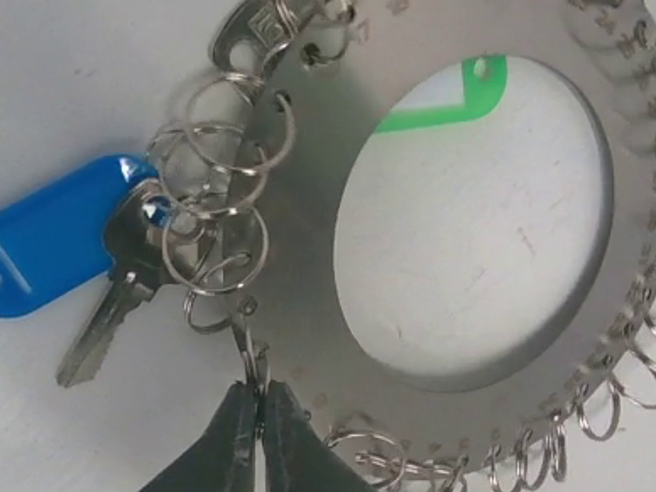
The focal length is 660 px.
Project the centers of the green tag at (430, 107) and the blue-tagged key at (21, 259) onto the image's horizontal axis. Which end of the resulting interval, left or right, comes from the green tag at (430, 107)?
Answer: Right.
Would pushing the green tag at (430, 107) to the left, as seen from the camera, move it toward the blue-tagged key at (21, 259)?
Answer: Yes.
